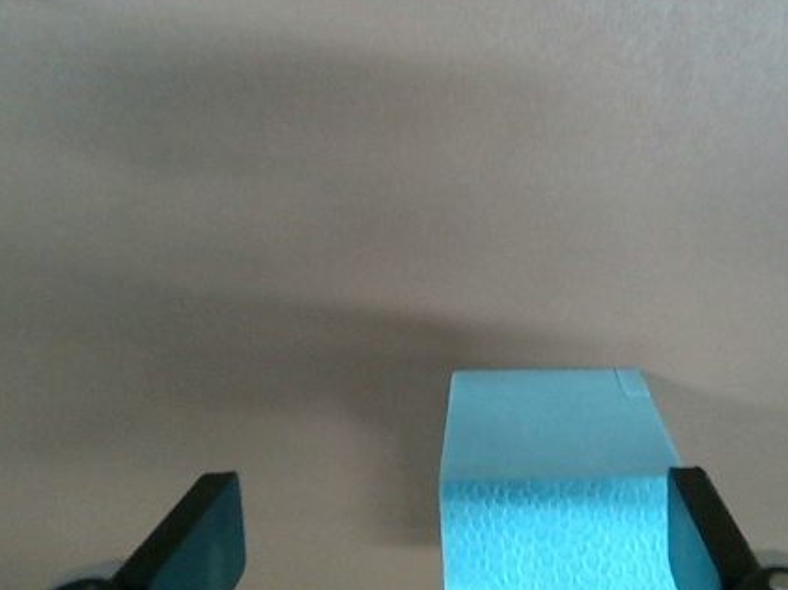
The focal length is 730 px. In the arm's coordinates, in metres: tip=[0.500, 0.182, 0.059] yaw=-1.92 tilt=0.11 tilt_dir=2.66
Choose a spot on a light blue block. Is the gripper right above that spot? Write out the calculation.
Light blue block: pixel (553, 514)
Going straight down, the gripper lands at: (457, 476)
Offset right in the picture ~ 0.021 m
Offset up in the picture ~ -0.005 m
Picture right, in the arm's axes = (cos(yaw), sin(yaw)) = (cos(-1.92), sin(-1.92)) = (-0.342, -0.940)
Picture up, in the arm's axes = (-sin(yaw), cos(yaw)) = (0.940, -0.342)
Move = offset right * picture right + offset up * picture up = 0.021 * (-0.342, -0.940) + (-0.005) * (0.940, -0.342) = (-0.012, -0.018) m
Target = tip + move = (0.500, 0.182) + (-0.012, -0.018) = (0.488, 0.164) m
Length of the move = sqrt((-0.012)**2 + (-0.018)**2) = 0.022 m
Lined up (within 0.02 m)? 0.022 >= 0.02, so no
